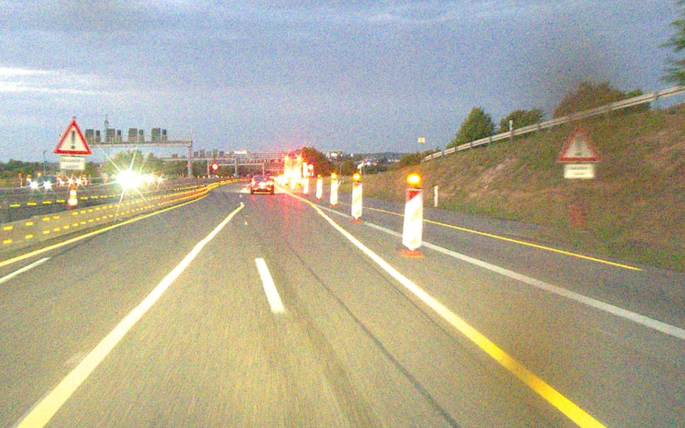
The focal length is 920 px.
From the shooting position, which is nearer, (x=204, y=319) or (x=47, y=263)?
(x=204, y=319)

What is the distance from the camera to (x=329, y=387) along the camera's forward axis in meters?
6.64

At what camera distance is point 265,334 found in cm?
877

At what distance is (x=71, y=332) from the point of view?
8.72 metres

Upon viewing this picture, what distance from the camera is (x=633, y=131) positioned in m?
36.8

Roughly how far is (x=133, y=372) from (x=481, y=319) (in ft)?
13.9

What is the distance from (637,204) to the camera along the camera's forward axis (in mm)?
29283

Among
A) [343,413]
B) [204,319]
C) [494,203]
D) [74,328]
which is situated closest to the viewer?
[343,413]

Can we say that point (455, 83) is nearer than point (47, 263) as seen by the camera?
No

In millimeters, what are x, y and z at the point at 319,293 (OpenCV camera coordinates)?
(-303, 961, 11895)

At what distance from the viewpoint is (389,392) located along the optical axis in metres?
6.55

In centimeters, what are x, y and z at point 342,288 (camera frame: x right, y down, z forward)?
(0, 96, 1259)

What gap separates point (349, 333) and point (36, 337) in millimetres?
2913

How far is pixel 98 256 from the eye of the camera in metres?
16.5

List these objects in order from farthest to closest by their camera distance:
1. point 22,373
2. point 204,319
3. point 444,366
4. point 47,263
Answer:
point 47,263 > point 204,319 > point 444,366 > point 22,373

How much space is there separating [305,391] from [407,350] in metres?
1.84

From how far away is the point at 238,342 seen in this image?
27.4 ft

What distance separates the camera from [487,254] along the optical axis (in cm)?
1821

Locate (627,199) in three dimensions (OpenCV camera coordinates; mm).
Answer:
(9179, -461, 30559)

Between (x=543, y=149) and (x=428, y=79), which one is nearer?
(x=428, y=79)

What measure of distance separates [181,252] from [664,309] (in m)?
9.31

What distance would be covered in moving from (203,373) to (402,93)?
11.9 metres

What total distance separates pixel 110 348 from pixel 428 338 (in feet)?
9.58
